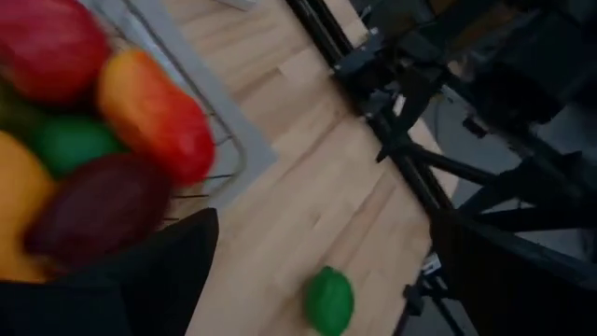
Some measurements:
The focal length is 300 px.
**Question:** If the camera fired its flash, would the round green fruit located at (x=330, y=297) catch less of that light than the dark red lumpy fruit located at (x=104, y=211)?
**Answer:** yes

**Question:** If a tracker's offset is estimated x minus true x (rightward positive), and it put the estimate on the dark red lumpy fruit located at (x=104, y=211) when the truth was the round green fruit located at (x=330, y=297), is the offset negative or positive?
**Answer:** negative

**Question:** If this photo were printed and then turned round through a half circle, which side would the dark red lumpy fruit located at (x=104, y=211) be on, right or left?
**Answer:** right

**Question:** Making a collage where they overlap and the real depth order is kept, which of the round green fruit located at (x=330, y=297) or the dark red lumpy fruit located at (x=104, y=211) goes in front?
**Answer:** the dark red lumpy fruit

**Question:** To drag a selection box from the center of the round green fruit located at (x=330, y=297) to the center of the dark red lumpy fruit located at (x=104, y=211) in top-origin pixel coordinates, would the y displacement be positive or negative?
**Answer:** negative

